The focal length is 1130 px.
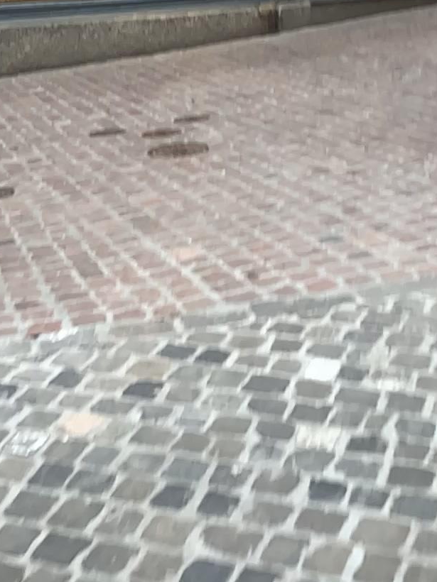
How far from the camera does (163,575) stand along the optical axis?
6.93 ft

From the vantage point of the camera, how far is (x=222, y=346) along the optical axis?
2948 mm

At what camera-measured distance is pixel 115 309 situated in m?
3.25

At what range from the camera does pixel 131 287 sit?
11.1 ft

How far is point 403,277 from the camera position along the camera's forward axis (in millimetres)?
3287

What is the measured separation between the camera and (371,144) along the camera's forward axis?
4736 mm

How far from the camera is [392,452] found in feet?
7.91

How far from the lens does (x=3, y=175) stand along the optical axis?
491cm
